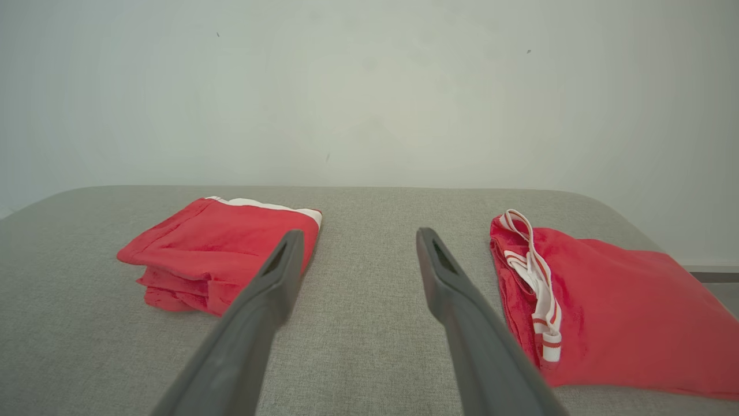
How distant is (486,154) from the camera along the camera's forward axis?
590 mm

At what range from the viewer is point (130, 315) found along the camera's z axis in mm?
261

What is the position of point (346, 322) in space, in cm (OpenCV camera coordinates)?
(-2.0, 8.2, 24.8)

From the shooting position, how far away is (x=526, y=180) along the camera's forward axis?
60.9 cm

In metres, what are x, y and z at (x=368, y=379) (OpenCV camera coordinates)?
(0.000, 0.113, 0.212)

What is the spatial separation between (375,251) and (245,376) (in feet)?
0.863

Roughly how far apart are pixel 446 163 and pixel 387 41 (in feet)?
0.852

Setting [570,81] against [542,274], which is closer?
[542,274]

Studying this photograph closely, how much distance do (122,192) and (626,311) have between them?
72.5 cm

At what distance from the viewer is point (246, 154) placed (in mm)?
642

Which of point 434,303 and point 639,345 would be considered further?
point 639,345

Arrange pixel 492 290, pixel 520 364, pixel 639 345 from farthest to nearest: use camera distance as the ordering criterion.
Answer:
pixel 492 290 → pixel 639 345 → pixel 520 364

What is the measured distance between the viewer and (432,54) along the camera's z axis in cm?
50.6

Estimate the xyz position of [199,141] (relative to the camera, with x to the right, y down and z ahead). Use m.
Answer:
(-0.386, -0.203, 0.635)

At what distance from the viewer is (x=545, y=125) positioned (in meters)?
0.549

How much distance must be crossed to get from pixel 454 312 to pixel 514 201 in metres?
0.414

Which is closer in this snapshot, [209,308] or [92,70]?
[209,308]

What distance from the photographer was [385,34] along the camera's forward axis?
0.496 metres

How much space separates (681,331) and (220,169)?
791 mm

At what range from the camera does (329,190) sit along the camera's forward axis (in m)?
0.480

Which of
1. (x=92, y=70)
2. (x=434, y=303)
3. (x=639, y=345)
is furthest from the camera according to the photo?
(x=92, y=70)

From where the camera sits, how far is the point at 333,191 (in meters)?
0.474

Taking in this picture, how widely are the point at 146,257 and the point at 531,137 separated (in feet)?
2.132
